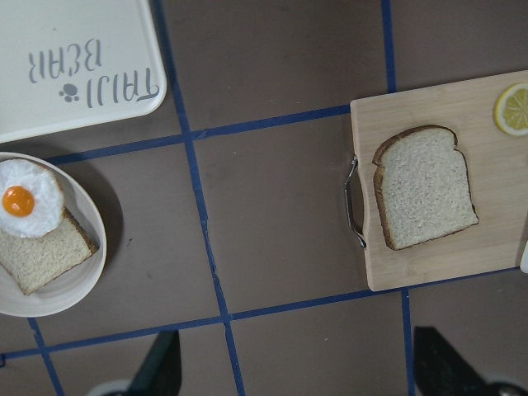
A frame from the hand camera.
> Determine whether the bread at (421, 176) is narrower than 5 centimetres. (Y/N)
N.
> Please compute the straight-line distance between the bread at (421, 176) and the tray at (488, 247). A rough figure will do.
14 centimetres.
